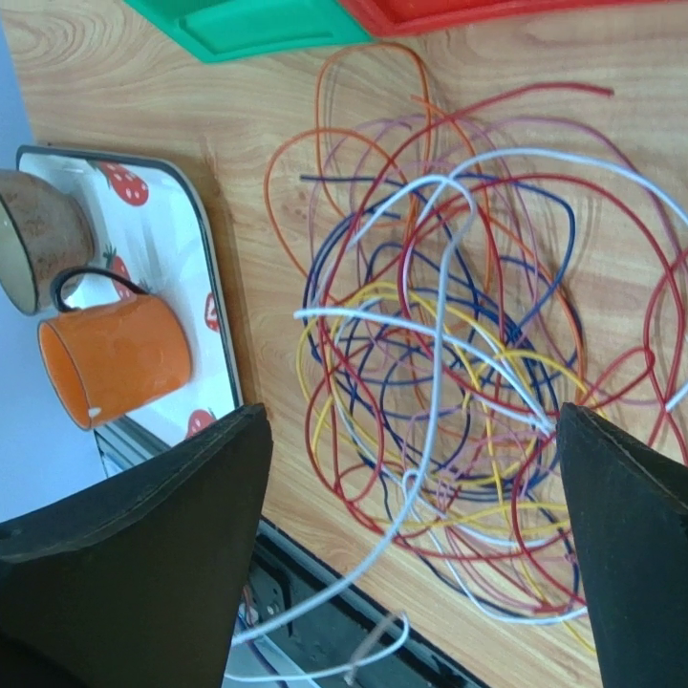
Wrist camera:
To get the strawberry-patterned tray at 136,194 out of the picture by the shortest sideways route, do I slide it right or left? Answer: left
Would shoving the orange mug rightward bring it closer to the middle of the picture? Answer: yes
